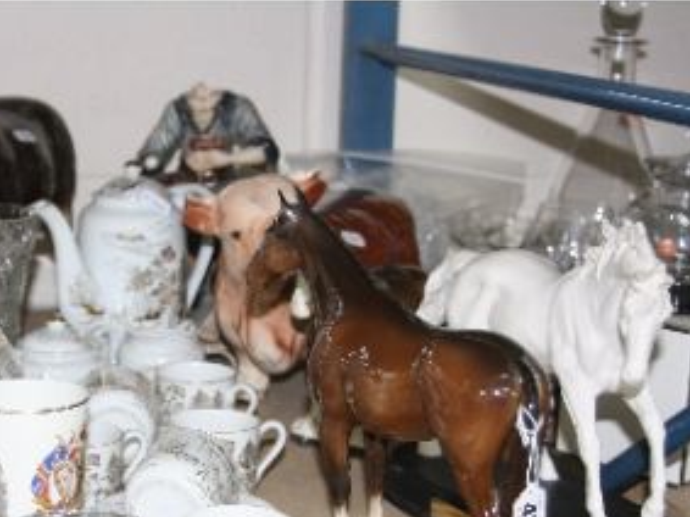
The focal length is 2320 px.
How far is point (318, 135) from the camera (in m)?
1.82
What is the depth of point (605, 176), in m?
1.69
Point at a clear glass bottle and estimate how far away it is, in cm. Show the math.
Position in the image: (601, 149)
Edges: (566, 267), (637, 3)
Span in pixels = √((637 - 566)² + (267 - 3)²) = 273 px
Physical span ≈ 19.8 cm
Distance from the camera = focal length · physical span / span in pixels = 2320 · 19.8 / 273 = 168.3 cm
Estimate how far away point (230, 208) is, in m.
1.46
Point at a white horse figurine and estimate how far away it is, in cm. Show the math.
Position in the image: (574, 332)
Edges: (508, 249), (664, 508)
Span in pixels = √((664 - 508)² + (508 - 249)²) = 302 px
Physical span ≈ 16.4 cm
Distance from the camera = focal length · physical span / span in pixels = 2320 · 16.4 / 302 = 126.0 cm
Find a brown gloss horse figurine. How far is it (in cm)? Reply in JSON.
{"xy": [405, 396], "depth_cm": 122.7}
